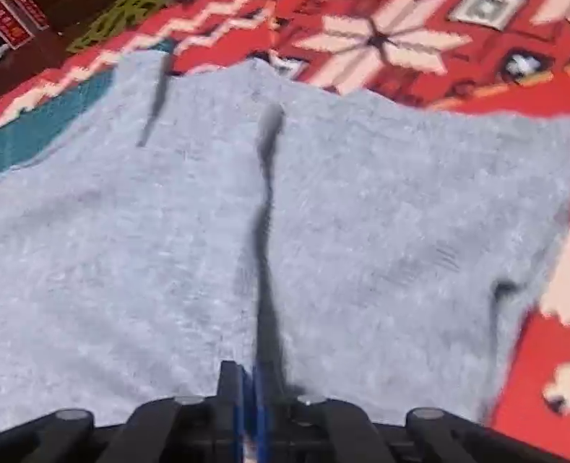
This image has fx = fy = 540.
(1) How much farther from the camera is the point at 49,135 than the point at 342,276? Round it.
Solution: 17cm farther.
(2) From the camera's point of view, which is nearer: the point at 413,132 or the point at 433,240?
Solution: The point at 433,240 is closer.
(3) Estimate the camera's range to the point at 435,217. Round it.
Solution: It's about 20cm away.
